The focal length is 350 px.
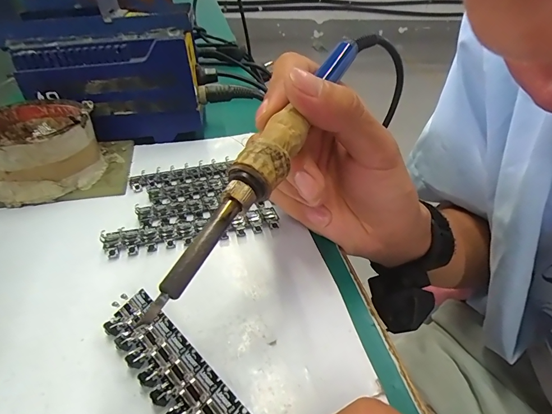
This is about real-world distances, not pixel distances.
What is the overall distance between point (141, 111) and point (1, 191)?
12.2 cm

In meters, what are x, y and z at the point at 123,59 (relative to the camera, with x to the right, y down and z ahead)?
(-0.125, -0.121, 0.286)

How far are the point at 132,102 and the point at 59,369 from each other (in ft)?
0.730

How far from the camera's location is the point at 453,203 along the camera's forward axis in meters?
0.350

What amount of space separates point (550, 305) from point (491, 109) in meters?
0.151

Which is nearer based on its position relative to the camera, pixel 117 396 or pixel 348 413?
pixel 348 413

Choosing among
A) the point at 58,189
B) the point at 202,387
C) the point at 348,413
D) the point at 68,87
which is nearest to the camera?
the point at 348,413

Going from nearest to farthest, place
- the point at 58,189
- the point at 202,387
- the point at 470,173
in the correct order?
the point at 202,387, the point at 58,189, the point at 470,173

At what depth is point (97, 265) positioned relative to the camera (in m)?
0.205

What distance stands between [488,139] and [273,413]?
0.251 metres

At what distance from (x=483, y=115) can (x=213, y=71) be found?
0.868ft

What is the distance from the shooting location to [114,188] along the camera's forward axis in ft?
0.861

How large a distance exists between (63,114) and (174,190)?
12.3 centimetres

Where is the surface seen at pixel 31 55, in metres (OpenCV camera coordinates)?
(-0.194, -0.120, 0.278)

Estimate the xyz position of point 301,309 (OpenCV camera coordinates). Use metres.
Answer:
(0.013, 0.053, 0.179)

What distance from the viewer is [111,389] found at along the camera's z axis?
14.7 centimetres

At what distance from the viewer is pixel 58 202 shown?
0.249 meters

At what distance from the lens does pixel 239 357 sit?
15.9cm

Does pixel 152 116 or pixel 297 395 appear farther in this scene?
pixel 152 116

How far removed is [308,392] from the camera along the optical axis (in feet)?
0.478

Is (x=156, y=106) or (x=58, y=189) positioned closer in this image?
(x=58, y=189)

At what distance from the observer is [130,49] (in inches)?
11.33

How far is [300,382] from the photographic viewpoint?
0.490ft
